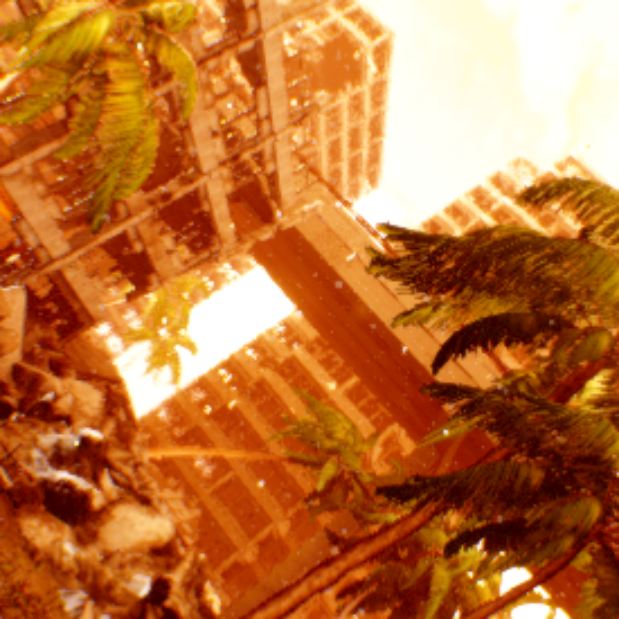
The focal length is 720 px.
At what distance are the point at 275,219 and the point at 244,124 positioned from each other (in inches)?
572

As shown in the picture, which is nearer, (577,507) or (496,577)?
(577,507)

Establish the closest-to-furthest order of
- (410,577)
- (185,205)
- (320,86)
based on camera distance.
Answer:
1. (410,577)
2. (185,205)
3. (320,86)

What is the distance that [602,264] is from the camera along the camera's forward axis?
10.1 meters

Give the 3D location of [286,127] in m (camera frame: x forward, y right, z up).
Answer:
(28.42, -0.69, 7.14)

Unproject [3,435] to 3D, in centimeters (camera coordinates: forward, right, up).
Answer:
(1848, -723, -304)

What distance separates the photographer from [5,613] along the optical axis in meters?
11.7

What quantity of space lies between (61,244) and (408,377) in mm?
22859

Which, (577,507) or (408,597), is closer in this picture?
(577,507)

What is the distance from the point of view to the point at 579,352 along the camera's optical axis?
33.4 ft

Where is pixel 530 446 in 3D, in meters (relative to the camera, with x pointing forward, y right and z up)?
(10.06, 3.22, -1.97)

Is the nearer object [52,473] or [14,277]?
[52,473]

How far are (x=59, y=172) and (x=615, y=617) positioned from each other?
31842mm

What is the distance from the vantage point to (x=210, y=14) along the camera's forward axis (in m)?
72.4

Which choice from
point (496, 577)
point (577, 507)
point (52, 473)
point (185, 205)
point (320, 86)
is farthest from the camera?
point (320, 86)

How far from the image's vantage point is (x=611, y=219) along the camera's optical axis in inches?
432

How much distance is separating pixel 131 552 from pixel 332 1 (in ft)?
60.3

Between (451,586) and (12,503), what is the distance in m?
18.0

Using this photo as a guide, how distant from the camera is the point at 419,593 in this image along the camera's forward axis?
96.3 ft

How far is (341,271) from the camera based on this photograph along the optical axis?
41628 millimetres

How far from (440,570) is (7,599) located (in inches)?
794

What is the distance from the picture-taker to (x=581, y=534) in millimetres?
9071

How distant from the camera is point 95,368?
33038 millimetres
